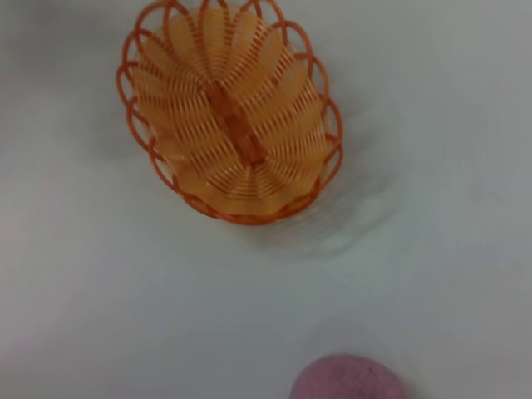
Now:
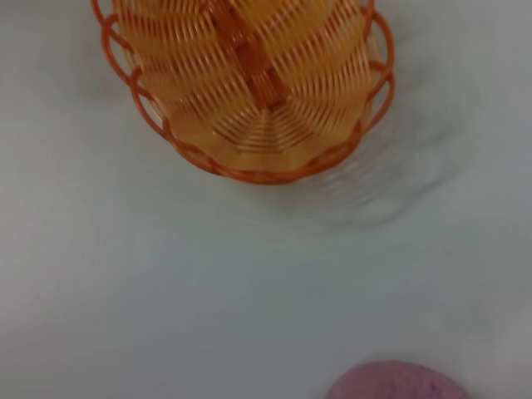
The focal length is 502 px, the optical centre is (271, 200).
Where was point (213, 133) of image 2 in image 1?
[208, 185]
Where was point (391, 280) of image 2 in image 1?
[345, 296]
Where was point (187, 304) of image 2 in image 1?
[188, 317]
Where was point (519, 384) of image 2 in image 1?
[438, 373]
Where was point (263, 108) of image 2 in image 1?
[247, 165]
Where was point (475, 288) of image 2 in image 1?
[406, 301]
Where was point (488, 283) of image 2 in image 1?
[415, 297]
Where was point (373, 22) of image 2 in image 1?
[328, 106]
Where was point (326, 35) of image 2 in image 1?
[294, 111]
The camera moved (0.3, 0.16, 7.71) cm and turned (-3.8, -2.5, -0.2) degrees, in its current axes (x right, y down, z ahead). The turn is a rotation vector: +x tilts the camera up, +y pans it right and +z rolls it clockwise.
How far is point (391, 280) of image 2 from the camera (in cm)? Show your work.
In image 1: (345, 296)
Lens distortion: small
Without the rotation = (345, 296) rotated by (3.8, 2.5, 0.2) degrees = (366, 263)
Shift in x = 366 - 391 = -25 px
Pixels from centre = 366 - 271 = 95 px
Depth = (focal length * move right - pixels from centre * move ahead) / shift = (502 * 0.3 - 95 * 7.71) / (-25) = (150.6 - 732.45) / (-25) = -581.85 / (-25) = 23.3 cm
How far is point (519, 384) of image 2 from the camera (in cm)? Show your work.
In image 1: (438, 373)
Lens distortion: small
Without the rotation = (438, 373) rotated by (3.8, 2.5, 0.2) degrees = (458, 339)
Shift in x = 458 - 519 = -61 px
Pixels from centre = 458 - 271 = 187 px
Depth = (focal length * move right - pixels from centre * move ahead) / shift = (502 * 0.3 - 187 * 7.71) / (-61) = (150.6 - 1441.77) / (-61) = -1291.17 / (-61) = 21.2 cm
